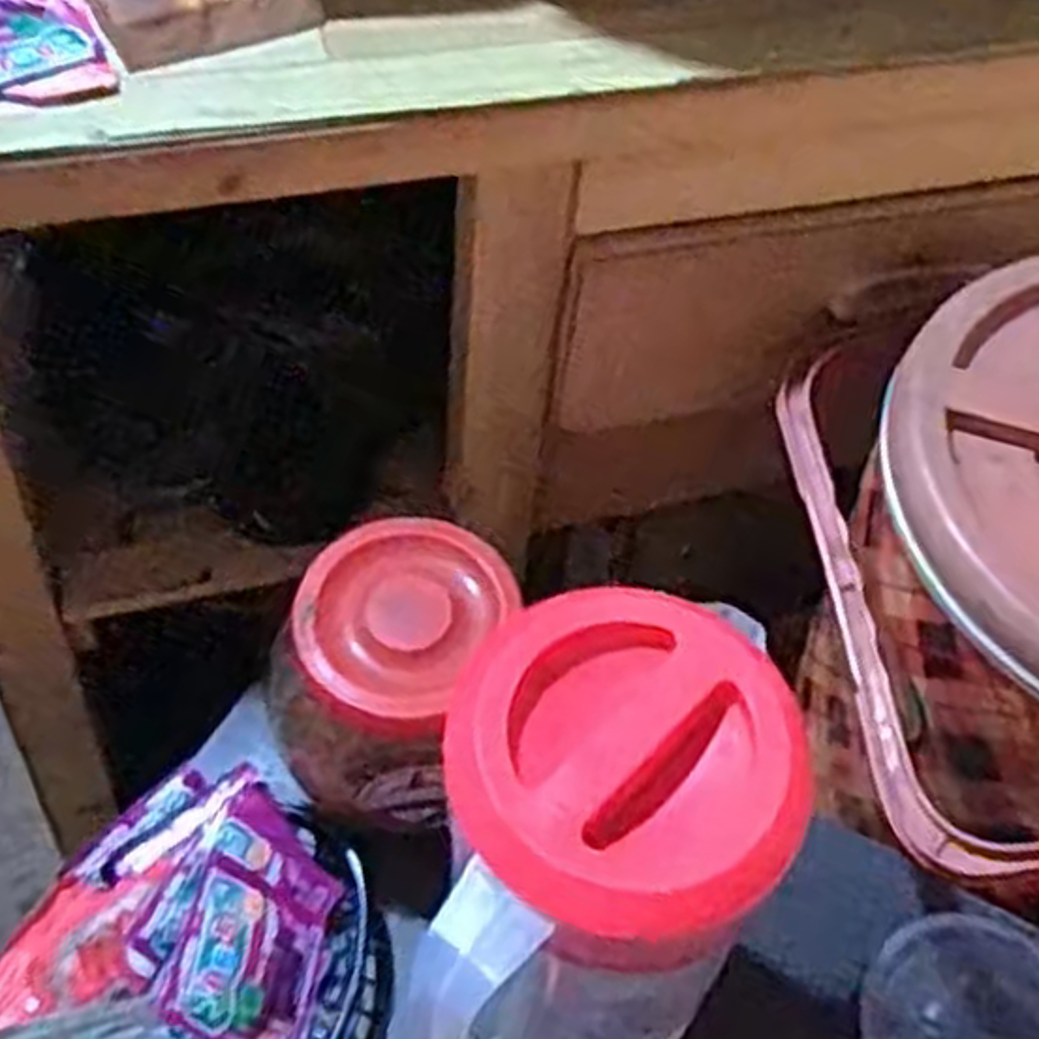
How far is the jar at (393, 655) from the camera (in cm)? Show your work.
Edges: (442, 519), (332, 818)
Physical span: about 15.1 cm
Apparent span = sqrt((442 - 332)^2 + (818 - 519)^2) = 319 px
Focal length: about 1310 px
Distance from the camera = focal length * physical span / apparent span = 1310 * 15.1 / 319 = 62.0 cm
